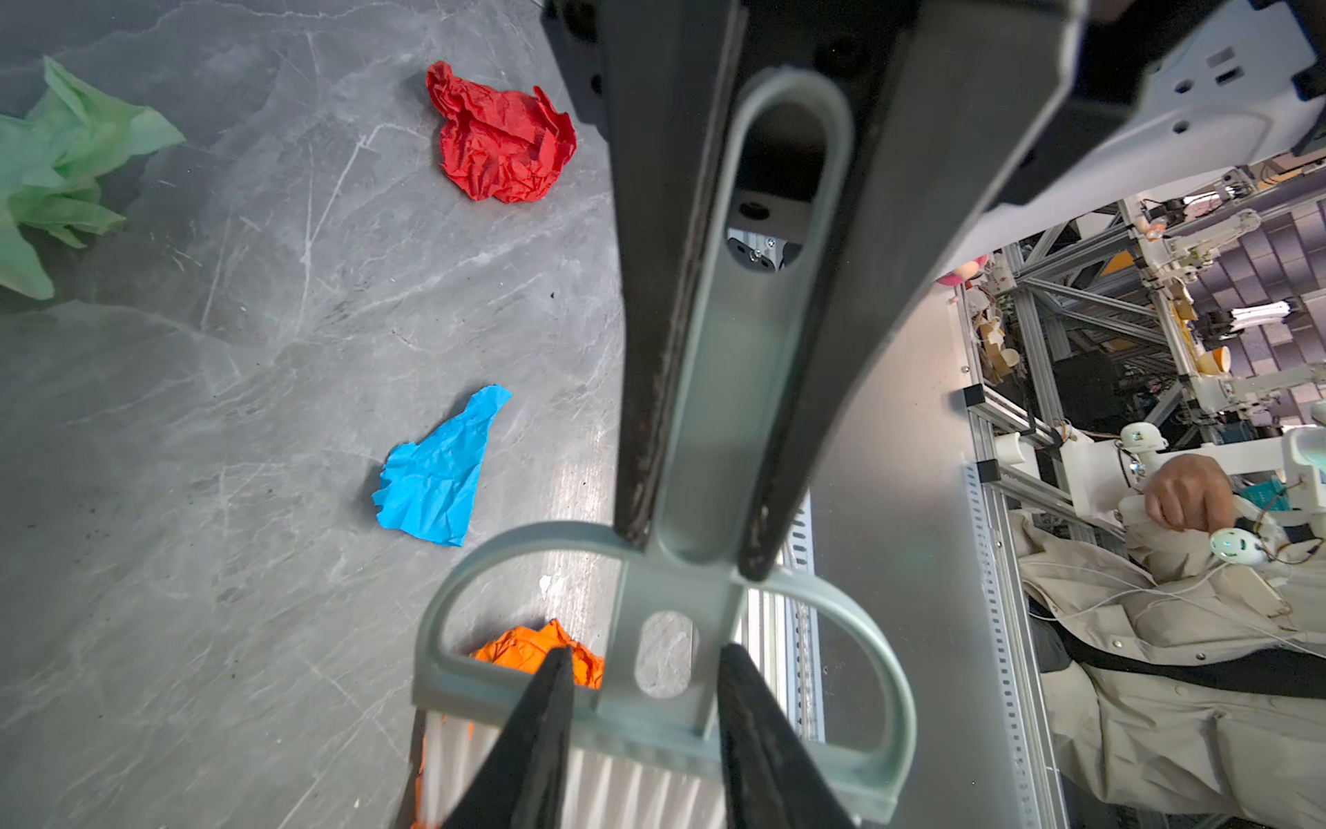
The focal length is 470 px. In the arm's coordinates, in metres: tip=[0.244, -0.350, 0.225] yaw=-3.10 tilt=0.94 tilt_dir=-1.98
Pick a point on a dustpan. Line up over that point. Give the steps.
Dustpan: at (646, 775)
Spot straight below the gripper: (631, 671)
Error right in the image ≈ 0.008 m
Error up in the image ≈ -0.020 m
Image right, in the arm's axes = (cos(yaw), sin(yaw)) = (cos(-3.10), sin(-3.10)) = (-0.999, -0.042)
Image up, in the arm's axes = (-sin(yaw), cos(yaw)) = (0.042, -0.999)
Move = error right × image right + error up × image up = 0.008 × (-0.999, -0.042) + (-0.020) × (0.042, -0.999) = (-0.009, 0.020) m
New position = tip + move = (0.244, -0.350) + (-0.009, 0.020) = (0.235, -0.330) m
Distance to move = √((-0.009)² + 0.020²) = 0.022 m
Lined up before moving (within 0.02 m)? 0.022 ≥ 0.02, so no
